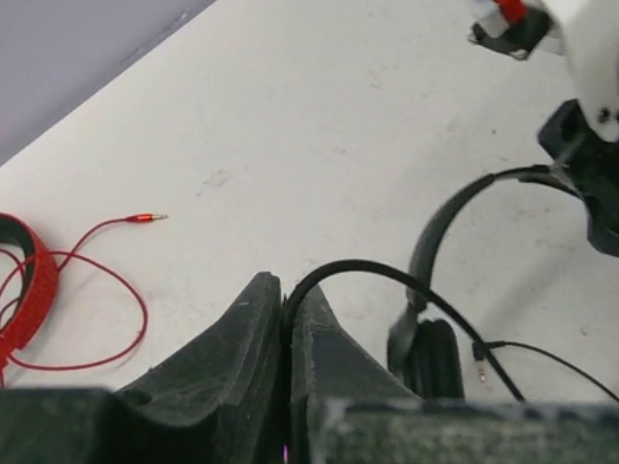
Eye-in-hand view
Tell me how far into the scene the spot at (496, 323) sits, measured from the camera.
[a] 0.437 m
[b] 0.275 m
a

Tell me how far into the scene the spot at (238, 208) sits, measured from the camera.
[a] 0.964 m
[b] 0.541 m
b

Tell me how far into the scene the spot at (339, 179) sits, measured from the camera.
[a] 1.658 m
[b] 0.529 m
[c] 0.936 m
b

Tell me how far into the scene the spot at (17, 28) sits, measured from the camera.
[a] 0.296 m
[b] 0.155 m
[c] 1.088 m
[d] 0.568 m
d

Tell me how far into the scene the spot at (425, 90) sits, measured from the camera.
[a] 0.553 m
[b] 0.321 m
a

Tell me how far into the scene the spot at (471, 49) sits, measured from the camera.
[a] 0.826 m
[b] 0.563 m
b

